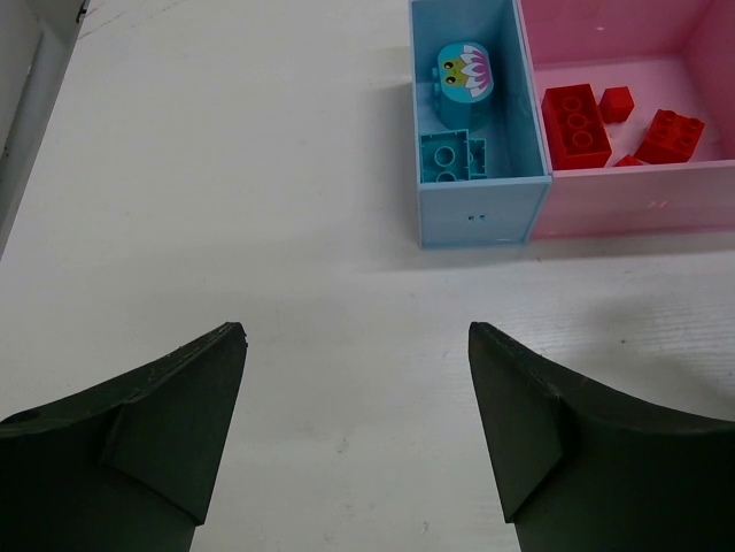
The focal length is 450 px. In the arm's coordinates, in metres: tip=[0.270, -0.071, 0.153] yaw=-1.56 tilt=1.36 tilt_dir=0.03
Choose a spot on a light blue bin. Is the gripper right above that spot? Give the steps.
Light blue bin: pixel (494, 209)
Going straight down, the gripper lands at: (387, 413)
Gap right in the picture ~ 0.071 m
Gap up in the picture ~ 0.108 m
Picture right, in the arm's axes = (cos(yaw), sin(yaw)) = (cos(-1.56), sin(-1.56)) = (0.011, -1.000)
Picture up, in the arm's axes = (-sin(yaw), cos(yaw)) = (1.000, 0.011)
Move = gap right * picture right + gap up * picture up = 0.071 * (0.011, -1.000) + 0.108 * (1.000, 0.011) = (0.109, -0.070) m
Goal = tip + move = (0.270, -0.071) + (0.109, -0.070) = (0.379, -0.141) m
Distance to move = sqrt(0.109**2 + (-0.070)**2) = 0.130 m
Lined up (within 0.02 m)? 0.130 >= 0.02, so no
